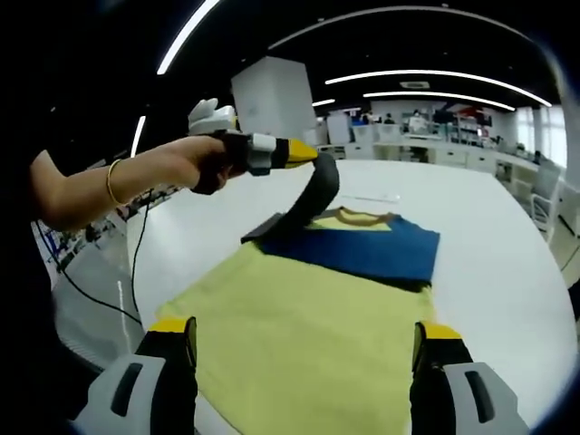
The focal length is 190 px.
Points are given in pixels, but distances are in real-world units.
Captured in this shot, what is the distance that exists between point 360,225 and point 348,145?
2.254 m

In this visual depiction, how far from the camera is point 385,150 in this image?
246.8 centimetres

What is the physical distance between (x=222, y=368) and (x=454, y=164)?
8.037ft

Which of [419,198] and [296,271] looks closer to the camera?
[296,271]

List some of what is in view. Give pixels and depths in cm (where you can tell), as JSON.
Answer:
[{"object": "counter", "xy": [507, 272]}, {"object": "garment", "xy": [362, 249], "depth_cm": 29.4}, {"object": "dark sleeve", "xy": [313, 195], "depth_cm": 28.1}]

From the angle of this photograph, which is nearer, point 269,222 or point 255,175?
point 255,175

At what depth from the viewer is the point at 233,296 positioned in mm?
260

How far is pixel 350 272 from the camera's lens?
0.260 metres

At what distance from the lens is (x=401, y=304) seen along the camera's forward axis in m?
0.193

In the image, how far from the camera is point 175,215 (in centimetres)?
77.0

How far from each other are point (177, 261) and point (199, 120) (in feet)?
1.062

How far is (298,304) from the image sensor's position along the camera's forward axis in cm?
23.0

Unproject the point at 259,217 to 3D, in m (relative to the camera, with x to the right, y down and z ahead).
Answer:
(-0.111, -0.045, 0.515)

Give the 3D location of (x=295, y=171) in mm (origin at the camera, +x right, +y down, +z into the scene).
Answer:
(-25, -336, 1003)

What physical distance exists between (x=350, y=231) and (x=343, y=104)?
22.092ft

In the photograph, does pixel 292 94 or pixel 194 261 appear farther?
pixel 292 94

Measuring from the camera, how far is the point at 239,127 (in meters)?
3.052

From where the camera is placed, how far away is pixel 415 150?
155.96 inches
